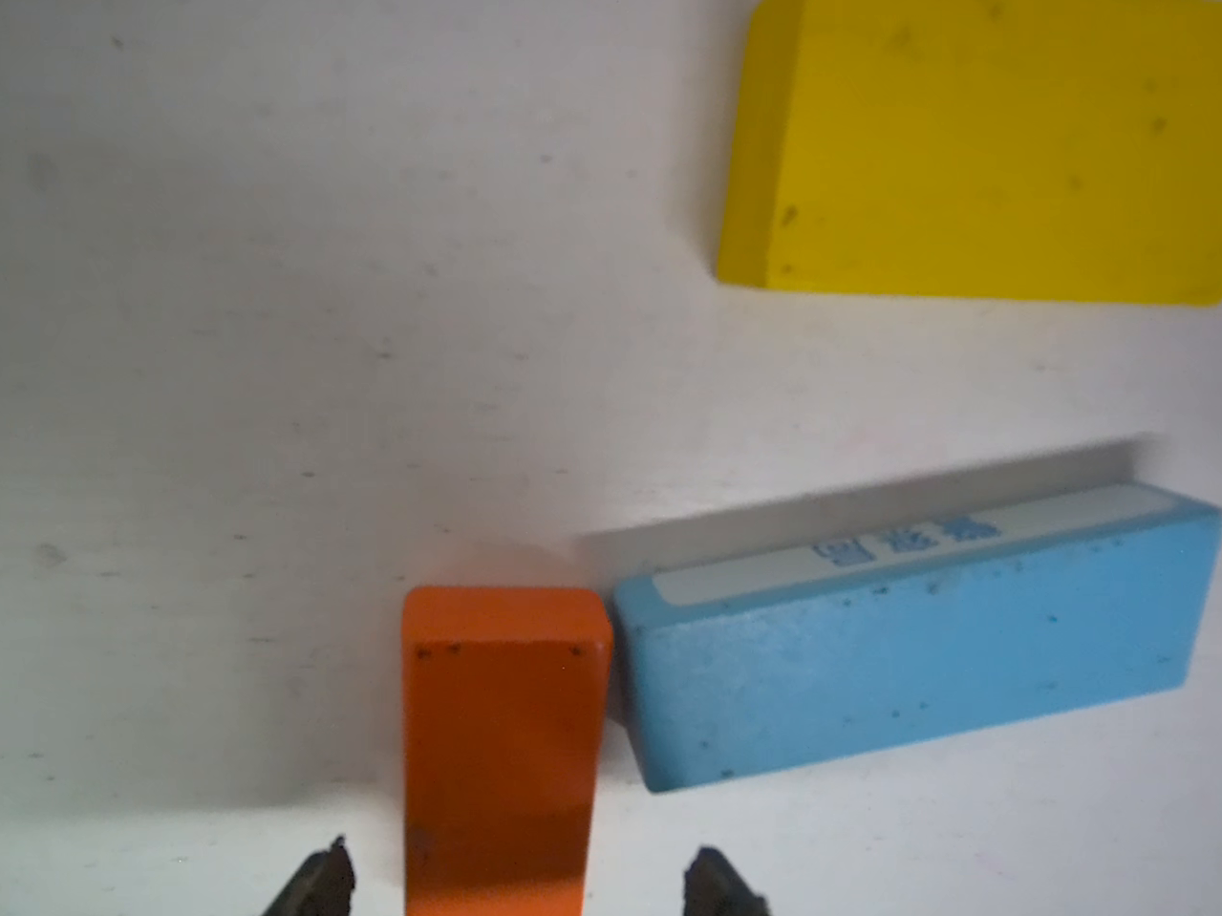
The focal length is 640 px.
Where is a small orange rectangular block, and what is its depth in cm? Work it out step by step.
Position in the image: (497, 779)
Endpoints: (404, 782), (596, 782)
Span in the image = 596 - 404 = 192 px
Real span: about 2.8 cm
Depth = focal length * real span / span in the image = 640 * 2.8 / 192 = 9.3 cm
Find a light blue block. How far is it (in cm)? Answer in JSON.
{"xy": [905, 648], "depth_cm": 9.6}
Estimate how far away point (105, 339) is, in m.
0.084
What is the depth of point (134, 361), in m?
0.085
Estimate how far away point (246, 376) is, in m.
0.087
